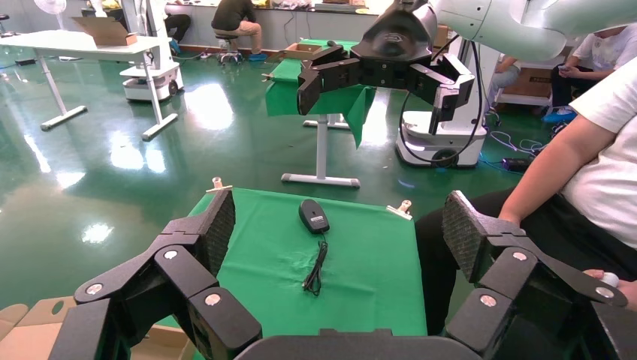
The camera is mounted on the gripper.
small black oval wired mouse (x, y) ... <313, 215>
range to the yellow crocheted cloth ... No yellow crocheted cloth visible
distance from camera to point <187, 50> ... 472 cm
